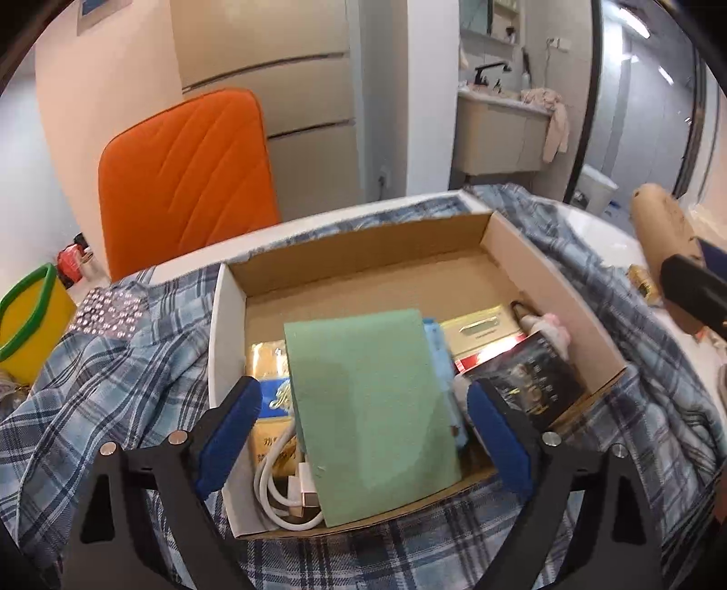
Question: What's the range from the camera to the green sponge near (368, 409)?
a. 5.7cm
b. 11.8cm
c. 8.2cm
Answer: b

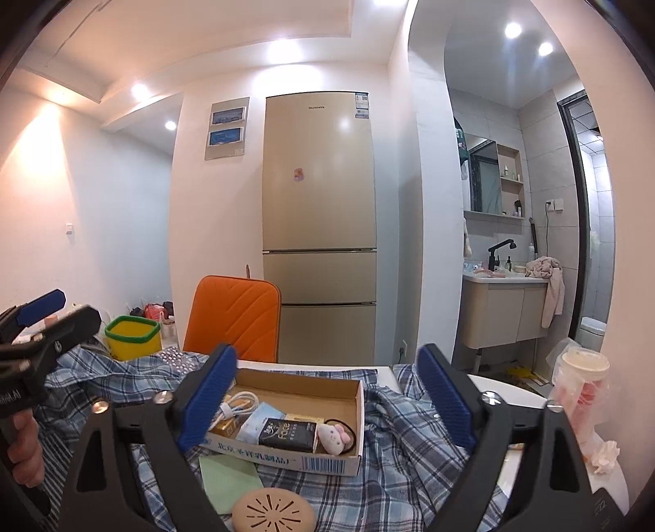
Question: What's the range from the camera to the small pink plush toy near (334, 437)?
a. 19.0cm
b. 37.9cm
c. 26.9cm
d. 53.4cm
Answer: c

